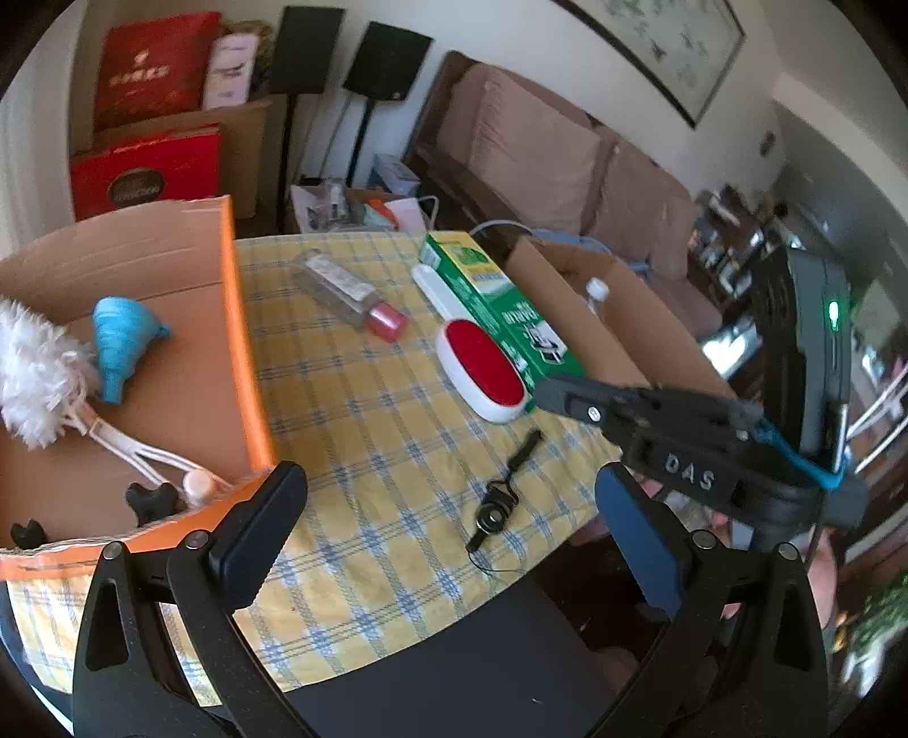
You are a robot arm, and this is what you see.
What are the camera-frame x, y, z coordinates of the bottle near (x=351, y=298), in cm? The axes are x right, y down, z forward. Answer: (-8.6, -5.9, 29.1)
